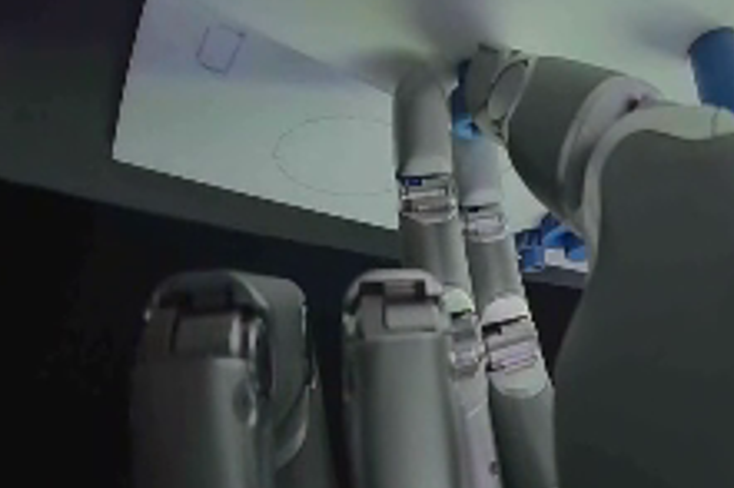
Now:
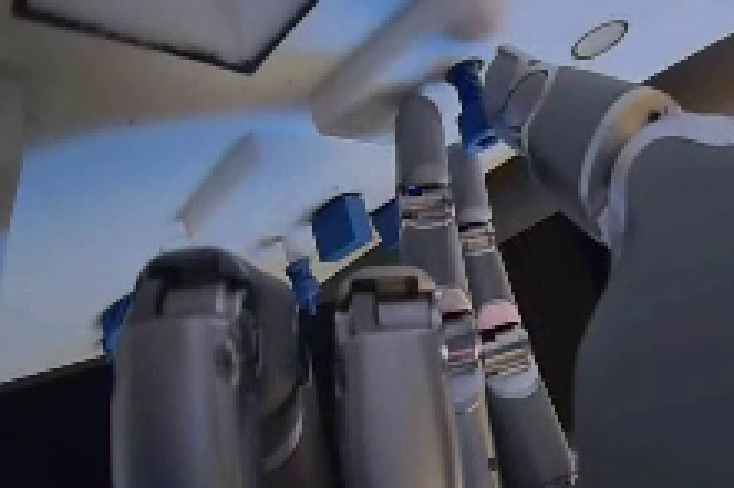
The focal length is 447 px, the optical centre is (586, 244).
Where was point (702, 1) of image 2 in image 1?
out of view
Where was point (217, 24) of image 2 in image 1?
out of view
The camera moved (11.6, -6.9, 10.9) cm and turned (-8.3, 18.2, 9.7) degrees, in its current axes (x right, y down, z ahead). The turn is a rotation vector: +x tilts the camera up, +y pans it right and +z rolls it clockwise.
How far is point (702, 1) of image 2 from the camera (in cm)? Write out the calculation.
Match in image 1: out of view, so can't triangulate
Estimated depth: about 17.7 cm
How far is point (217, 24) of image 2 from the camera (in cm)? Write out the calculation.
Match in image 1: out of view, so can't triangulate
Estimated depth: about 4.8 cm
